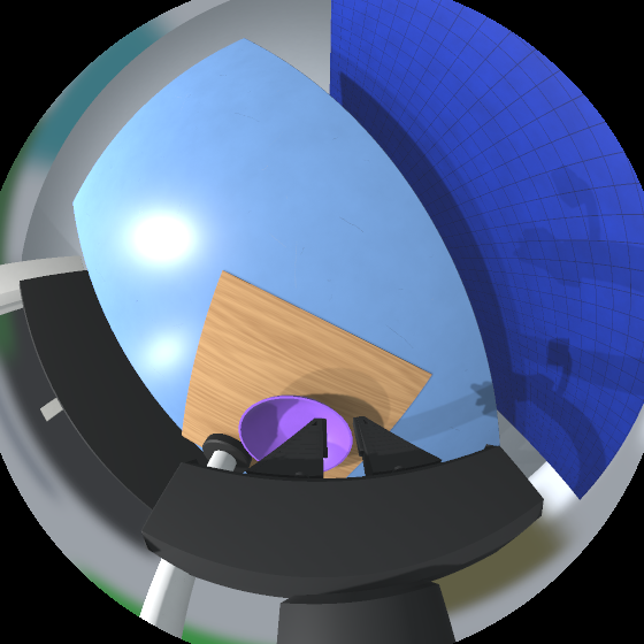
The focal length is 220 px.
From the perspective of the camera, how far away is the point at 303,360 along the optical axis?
0.27 m

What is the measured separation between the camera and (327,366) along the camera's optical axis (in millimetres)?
267

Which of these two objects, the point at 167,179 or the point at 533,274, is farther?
the point at 533,274

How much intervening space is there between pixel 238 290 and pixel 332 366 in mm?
149

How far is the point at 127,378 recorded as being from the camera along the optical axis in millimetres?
456

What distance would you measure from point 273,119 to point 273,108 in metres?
0.02

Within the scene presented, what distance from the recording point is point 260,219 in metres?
0.23

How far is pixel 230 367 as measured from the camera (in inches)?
10.66

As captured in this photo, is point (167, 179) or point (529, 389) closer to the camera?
point (167, 179)

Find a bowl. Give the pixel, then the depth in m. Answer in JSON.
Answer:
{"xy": [286, 421], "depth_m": 0.285}

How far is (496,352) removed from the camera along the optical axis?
1.846ft

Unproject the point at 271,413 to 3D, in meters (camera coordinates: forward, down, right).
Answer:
(0.282, 0.129, -0.071)

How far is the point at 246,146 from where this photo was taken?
0.662 feet

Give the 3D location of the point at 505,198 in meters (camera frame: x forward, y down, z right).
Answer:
(0.244, -0.223, 0.332)

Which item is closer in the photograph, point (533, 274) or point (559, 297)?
point (559, 297)

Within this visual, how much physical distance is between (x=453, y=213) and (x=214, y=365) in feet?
1.99

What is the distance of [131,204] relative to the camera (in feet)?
0.70

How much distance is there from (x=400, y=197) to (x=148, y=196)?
359mm
